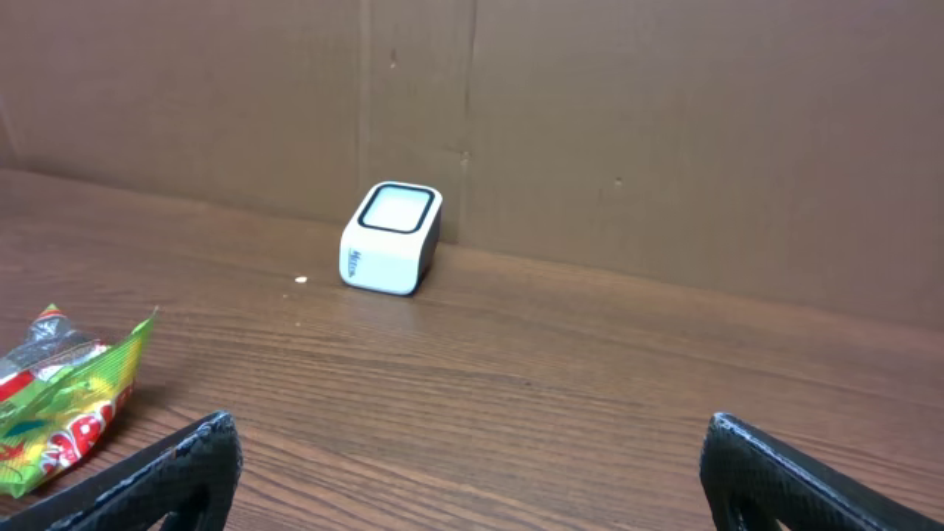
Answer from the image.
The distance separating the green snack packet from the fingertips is 12 inches.
